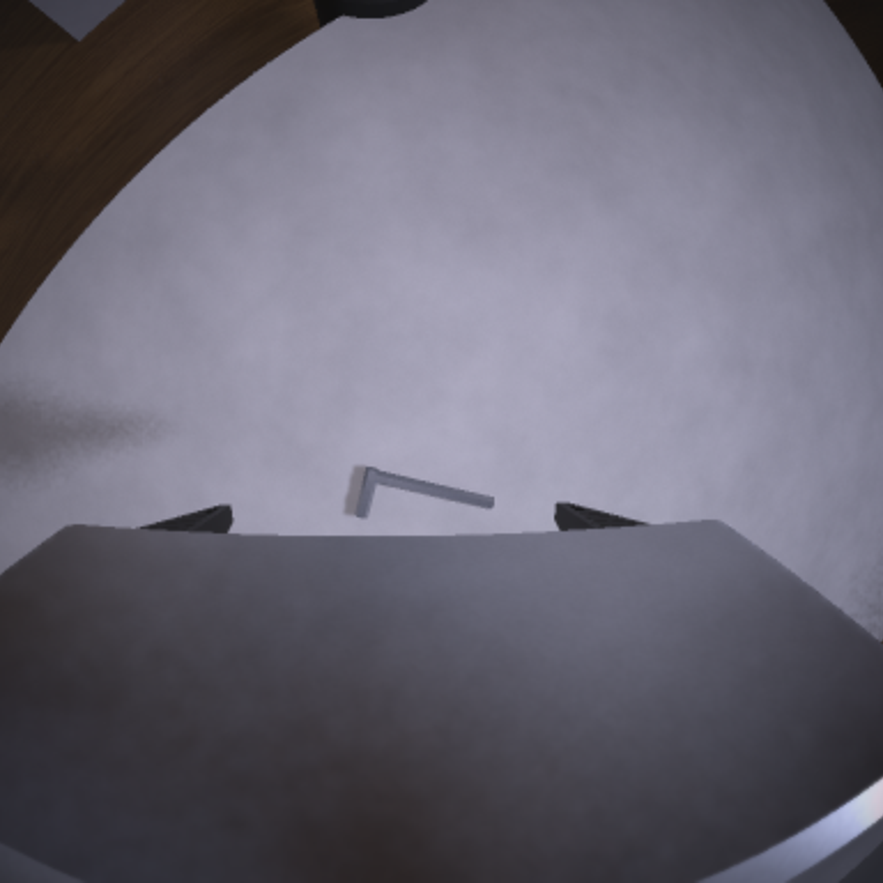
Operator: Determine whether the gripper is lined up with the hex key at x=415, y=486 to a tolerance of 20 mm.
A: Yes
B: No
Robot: B
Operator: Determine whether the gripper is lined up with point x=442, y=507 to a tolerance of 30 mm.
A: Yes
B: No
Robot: B
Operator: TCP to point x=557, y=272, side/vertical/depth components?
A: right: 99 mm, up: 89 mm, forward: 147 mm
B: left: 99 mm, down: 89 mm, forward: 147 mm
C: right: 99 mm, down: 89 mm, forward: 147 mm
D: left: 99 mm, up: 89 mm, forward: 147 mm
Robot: A
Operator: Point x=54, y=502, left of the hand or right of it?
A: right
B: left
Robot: B
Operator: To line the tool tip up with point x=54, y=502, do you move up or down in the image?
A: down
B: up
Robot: A
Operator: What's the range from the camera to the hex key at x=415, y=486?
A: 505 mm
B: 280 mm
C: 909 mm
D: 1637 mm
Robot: B
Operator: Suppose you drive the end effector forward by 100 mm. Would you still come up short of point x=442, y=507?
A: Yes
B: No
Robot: A
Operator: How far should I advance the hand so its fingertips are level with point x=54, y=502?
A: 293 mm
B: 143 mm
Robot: B
